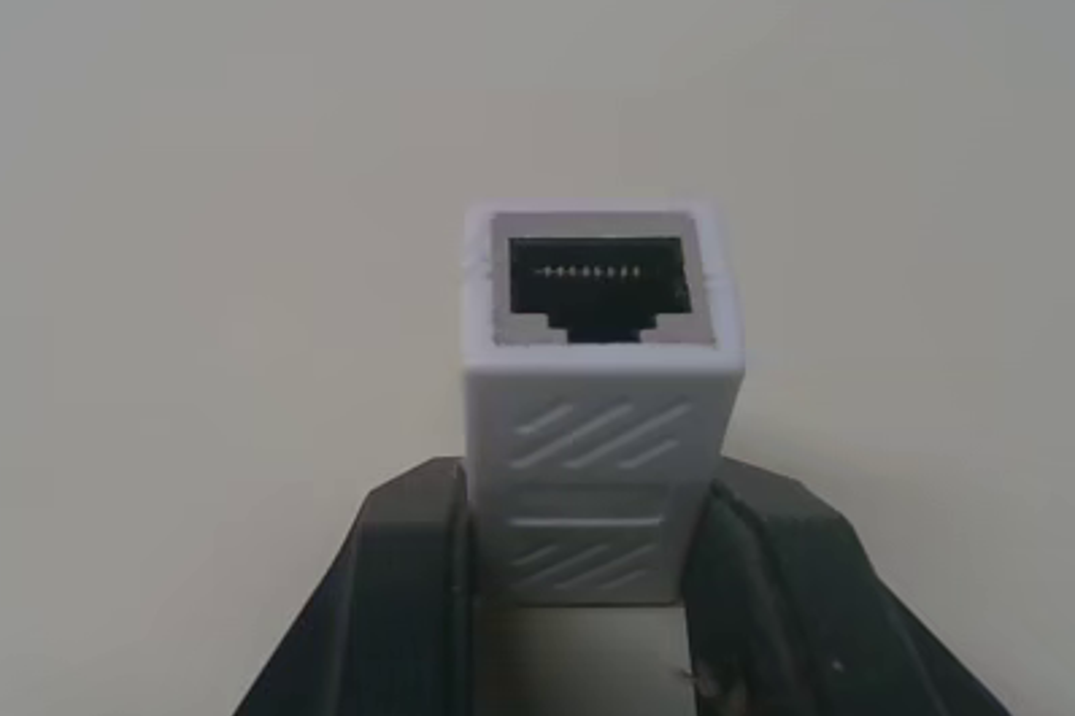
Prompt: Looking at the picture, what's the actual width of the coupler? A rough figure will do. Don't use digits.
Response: Two centimetres.

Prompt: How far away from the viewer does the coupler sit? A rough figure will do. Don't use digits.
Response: Eight centimetres.

